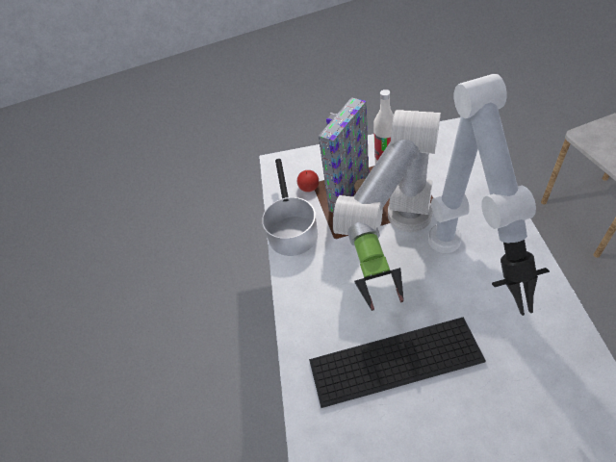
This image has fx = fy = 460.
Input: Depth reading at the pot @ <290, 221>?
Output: Maybe 1.55 meters.
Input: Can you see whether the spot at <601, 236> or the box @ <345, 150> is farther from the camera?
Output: Farther: the spot at <601, 236>
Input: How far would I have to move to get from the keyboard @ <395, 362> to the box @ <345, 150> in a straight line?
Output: Roughly 0.62 meters in a straight line.
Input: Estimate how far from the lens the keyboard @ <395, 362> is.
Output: Roughly 1.18 meters.
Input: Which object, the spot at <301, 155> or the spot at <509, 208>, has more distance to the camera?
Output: Probably the spot at <301, 155>.
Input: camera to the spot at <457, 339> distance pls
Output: Looks like 1.20 meters.
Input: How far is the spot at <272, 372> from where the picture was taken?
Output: The camera is 2.02 meters from the spot at <272, 372>.
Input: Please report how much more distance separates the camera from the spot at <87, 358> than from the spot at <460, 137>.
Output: by 1.14 meters
